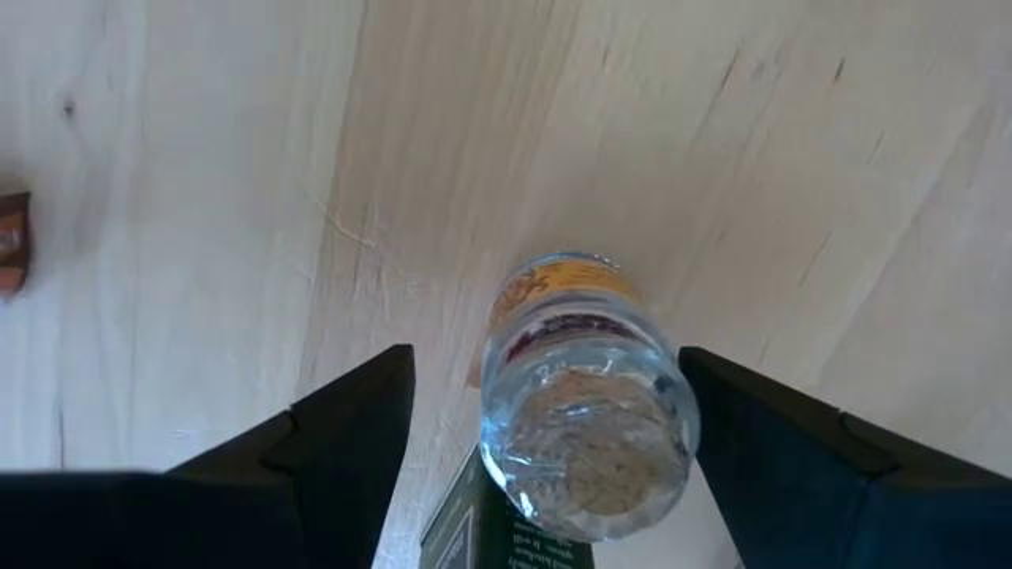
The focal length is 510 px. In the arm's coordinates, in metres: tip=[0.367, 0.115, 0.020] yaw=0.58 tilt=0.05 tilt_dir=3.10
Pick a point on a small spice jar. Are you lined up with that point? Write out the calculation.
Small spice jar: pixel (585, 402)
Spot straight below the gripper: (552, 369)
Gap right in the image: about 0.004 m
Gap up in the image: about 0.009 m, ignoring height (the point only appears below the landing spot because of the viewpoint)
Image right, in the arm's axes = (cos(yaw), sin(yaw)) = (cos(0.58), sin(0.58)) = (0.836, 0.548)
Image up, in the arm's axes = (-sin(yaw), cos(yaw)) = (-0.548, 0.836)
Move = gap right * image right + gap up * image up = 0.004 * (0.836, 0.548) + 0.009 * (-0.548, 0.836) = (-0.002, 0.010) m
New position = tip + move = (0.367, 0.115) + (-0.002, 0.010) = (0.365, 0.125) m
Length of the move = sqrt((-0.002)^2 + 0.010^2) = 0.010 m
Lined up (within 0.02 m)? 0.010 < 0.02, so yes
